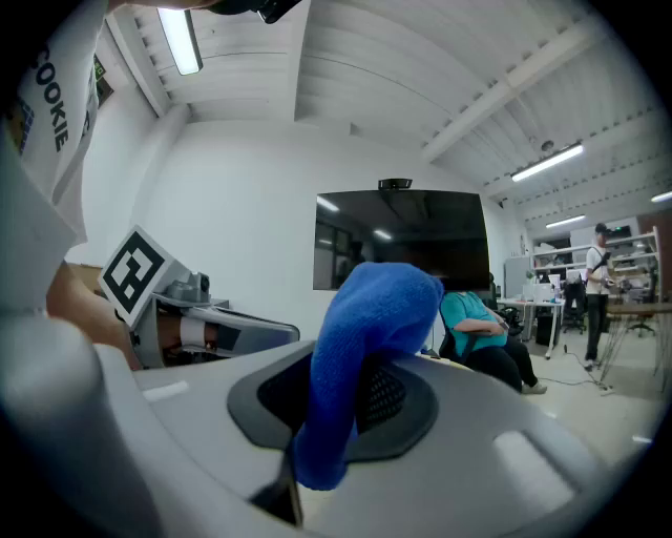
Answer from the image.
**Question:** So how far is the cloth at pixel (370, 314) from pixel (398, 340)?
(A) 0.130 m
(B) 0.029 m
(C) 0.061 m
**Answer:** B

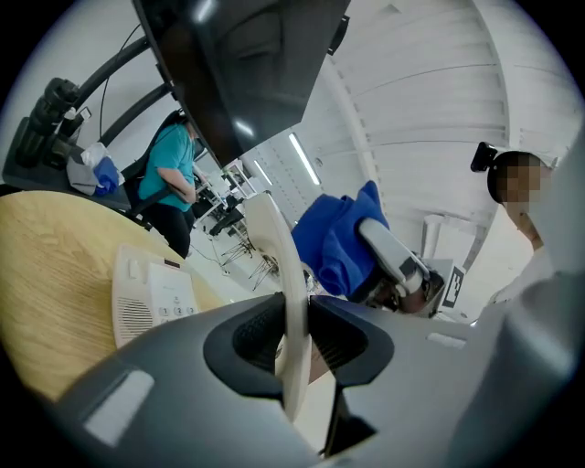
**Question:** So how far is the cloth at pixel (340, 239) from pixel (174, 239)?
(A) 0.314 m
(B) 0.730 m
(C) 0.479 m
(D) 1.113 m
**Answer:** D

